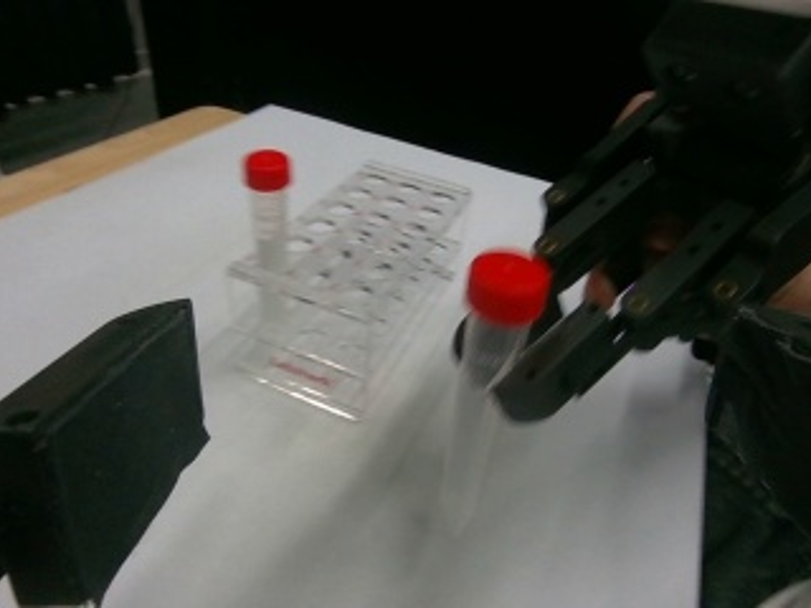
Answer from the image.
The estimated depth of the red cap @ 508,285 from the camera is 0.140 m.
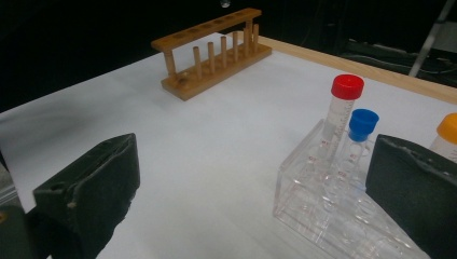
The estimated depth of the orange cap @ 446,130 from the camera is 0.142 m.
